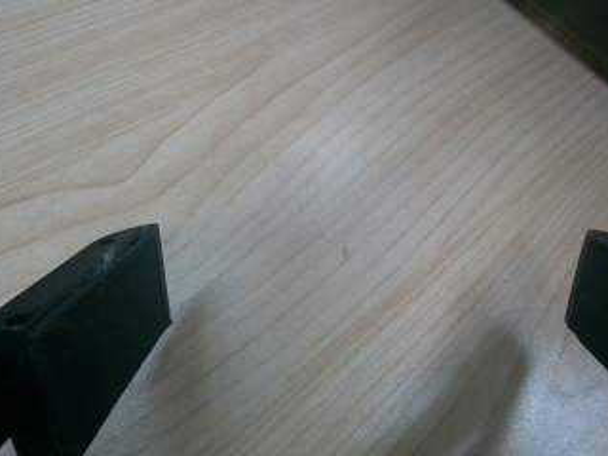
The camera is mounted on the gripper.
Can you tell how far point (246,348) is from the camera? 10.0 centimetres
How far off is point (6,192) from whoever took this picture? 11.8 centimetres
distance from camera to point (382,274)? 10.9 centimetres
